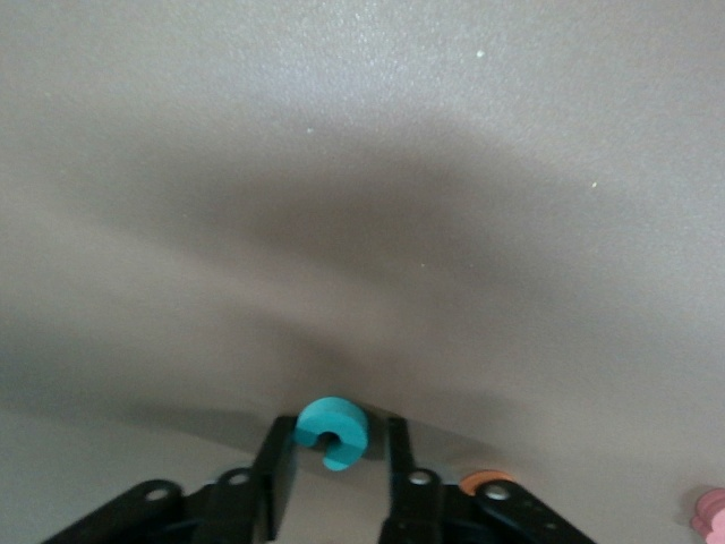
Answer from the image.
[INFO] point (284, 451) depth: 14.3 centimeters
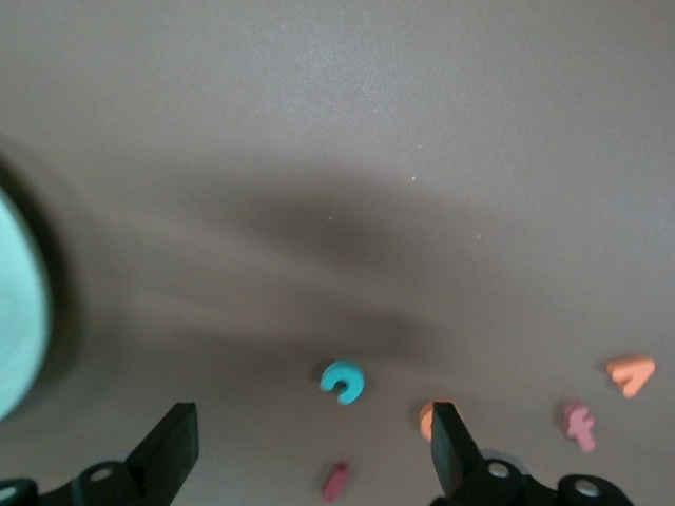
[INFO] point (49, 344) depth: 23.8 centimeters
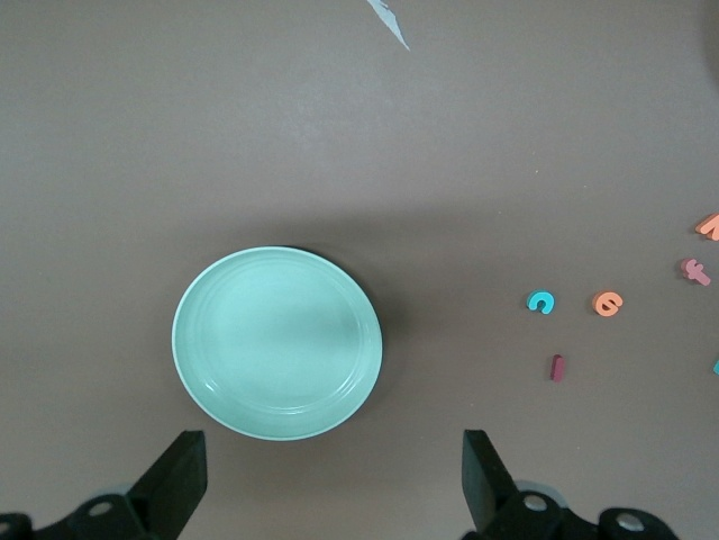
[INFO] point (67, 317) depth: 42.1 centimeters
